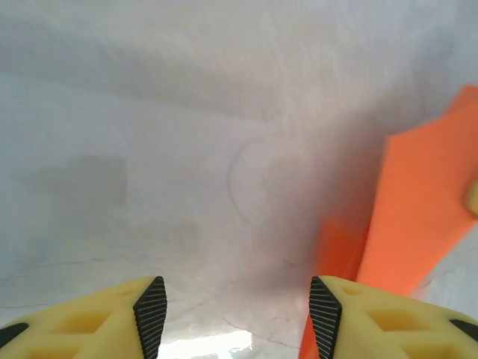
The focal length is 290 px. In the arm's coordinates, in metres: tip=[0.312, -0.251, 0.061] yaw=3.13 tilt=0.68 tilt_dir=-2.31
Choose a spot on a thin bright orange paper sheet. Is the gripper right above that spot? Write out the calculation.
Thin bright orange paper sheet: pixel (420, 218)
Where the gripper would land: (189, 262)
Gap right in the picture ≈ 0.103 m
Gap up in the picture ≈ 0.018 m
Picture right, in the arm's axes = (cos(yaw), sin(yaw)) = (cos(3.13), sin(3.13)) = (-1.000, 0.012)
Picture up, in the arm's axes = (-sin(yaw), cos(yaw)) = (-0.012, -1.000)
Move = gap right · picture right + gap up · picture up = 0.103 · (-1.000, 0.012) + 0.018 · (-0.012, -1.000) = (-0.103, -0.017) m
New position = tip + move = (0.312, -0.251) + (-0.103, -0.017) = (0.209, -0.268) m
Length of the move = √((-0.103)² + (-0.017)²) = 0.104 m
Lined up (within 0.02 m)? 0.104 ≥ 0.02, so no
